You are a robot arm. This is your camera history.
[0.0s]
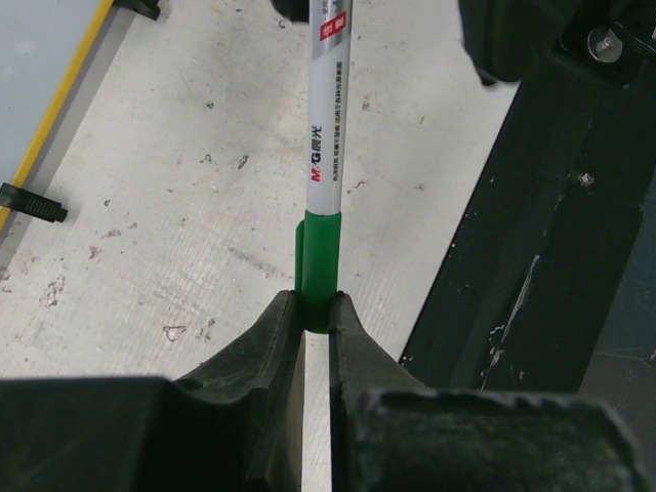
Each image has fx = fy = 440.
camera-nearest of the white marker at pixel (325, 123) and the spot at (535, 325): the white marker at pixel (325, 123)
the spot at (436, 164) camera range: 324 mm
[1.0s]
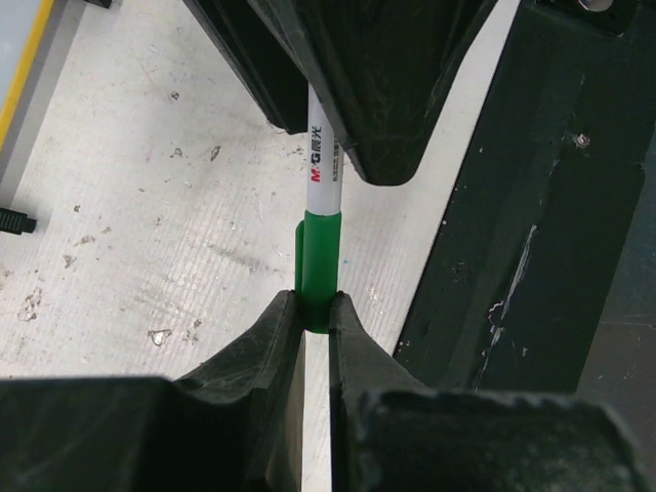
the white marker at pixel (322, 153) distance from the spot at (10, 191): 248 mm
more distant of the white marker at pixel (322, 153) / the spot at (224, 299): the spot at (224, 299)
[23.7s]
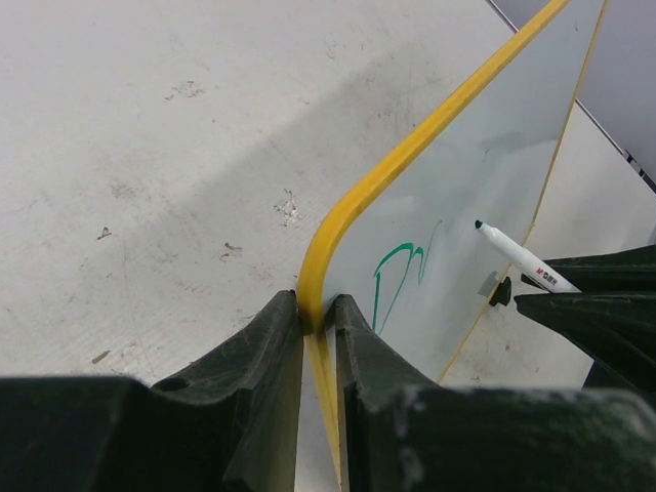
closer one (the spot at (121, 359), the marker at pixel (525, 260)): the marker at pixel (525, 260)
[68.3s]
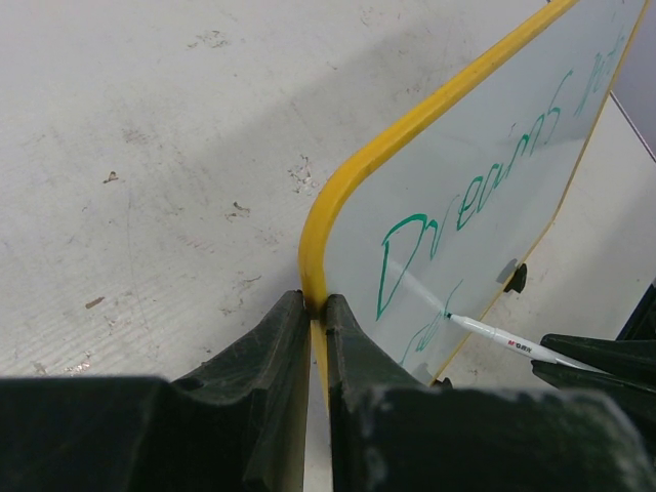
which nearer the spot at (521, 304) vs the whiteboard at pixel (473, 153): the whiteboard at pixel (473, 153)
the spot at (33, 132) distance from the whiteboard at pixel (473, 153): 299 mm
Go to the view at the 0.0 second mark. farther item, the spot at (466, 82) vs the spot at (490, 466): the spot at (466, 82)
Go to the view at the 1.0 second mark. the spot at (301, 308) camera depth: 135 mm
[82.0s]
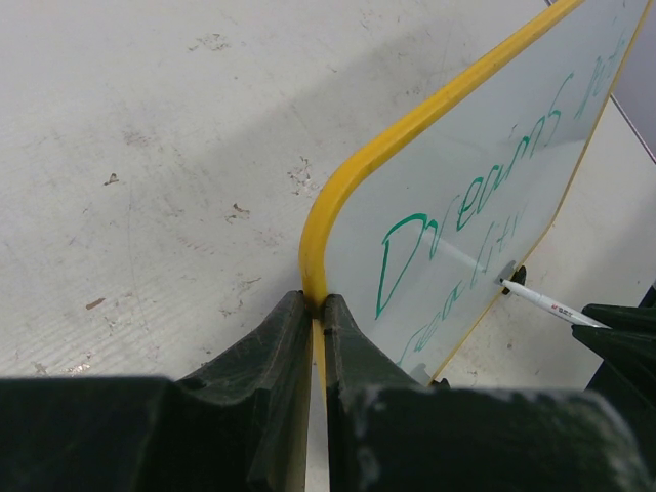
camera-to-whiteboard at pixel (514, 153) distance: 243 mm
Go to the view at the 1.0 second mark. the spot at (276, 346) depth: 95 mm
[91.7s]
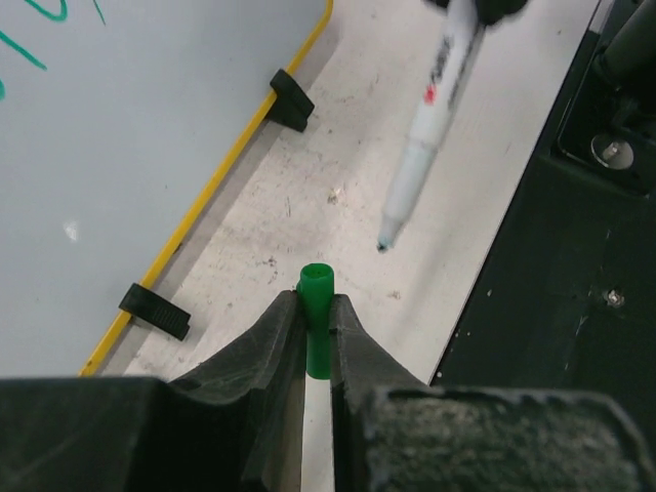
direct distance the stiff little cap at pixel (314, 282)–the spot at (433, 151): 52 mm
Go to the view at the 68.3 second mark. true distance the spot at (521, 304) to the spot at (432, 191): 341 mm
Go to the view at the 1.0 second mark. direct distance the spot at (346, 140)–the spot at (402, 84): 14 mm
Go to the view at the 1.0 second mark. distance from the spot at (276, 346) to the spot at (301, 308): 40 mm
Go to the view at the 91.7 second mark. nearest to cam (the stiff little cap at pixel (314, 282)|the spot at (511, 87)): the stiff little cap at pixel (314, 282)
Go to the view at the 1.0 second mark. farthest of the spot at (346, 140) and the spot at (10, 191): the spot at (10, 191)
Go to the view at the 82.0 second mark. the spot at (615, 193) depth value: 588 mm
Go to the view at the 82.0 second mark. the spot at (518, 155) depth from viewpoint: 248 mm
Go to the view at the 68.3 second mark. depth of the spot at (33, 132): 312 mm
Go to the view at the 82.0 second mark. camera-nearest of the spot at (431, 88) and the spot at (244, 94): the spot at (244, 94)
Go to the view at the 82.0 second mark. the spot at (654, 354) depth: 290 mm
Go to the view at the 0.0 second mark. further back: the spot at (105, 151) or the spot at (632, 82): the spot at (632, 82)
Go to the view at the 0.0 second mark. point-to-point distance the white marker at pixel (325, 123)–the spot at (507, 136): 262 mm
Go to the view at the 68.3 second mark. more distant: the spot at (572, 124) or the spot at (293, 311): the spot at (572, 124)
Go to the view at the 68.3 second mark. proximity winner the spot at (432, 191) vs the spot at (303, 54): the spot at (432, 191)
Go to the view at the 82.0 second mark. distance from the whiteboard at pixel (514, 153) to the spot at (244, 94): 246 mm
